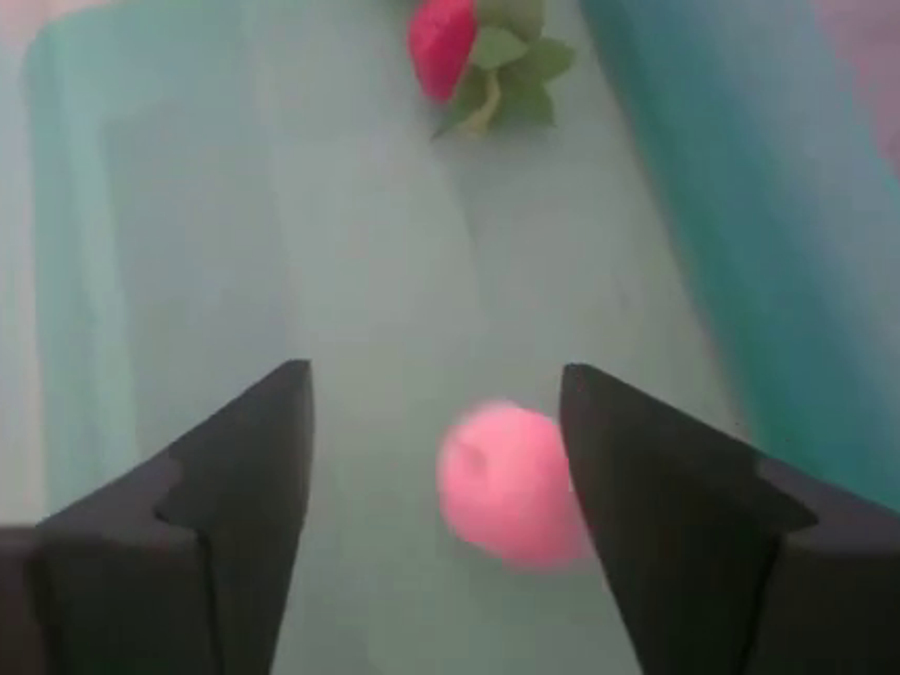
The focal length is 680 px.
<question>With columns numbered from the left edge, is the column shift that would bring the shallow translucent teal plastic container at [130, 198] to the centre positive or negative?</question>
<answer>Positive</answer>
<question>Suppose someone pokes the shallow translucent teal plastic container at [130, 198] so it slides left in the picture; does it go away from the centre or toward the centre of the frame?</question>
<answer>Away from the centre</answer>
